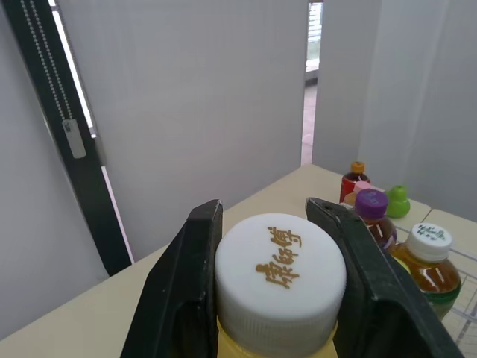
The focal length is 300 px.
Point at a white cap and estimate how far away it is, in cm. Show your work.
Position in the image: (280, 268)
Opposite edges: (217, 285), (344, 285)
Span in the image = 344 - 217 = 127 px
Real span: about 2.8 cm
Depth = focal length * real span / span in the image = 300 * 2.8 / 127 = 6.6 cm
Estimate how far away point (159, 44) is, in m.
0.652
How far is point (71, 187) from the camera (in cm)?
61.6
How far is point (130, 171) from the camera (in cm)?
70.6
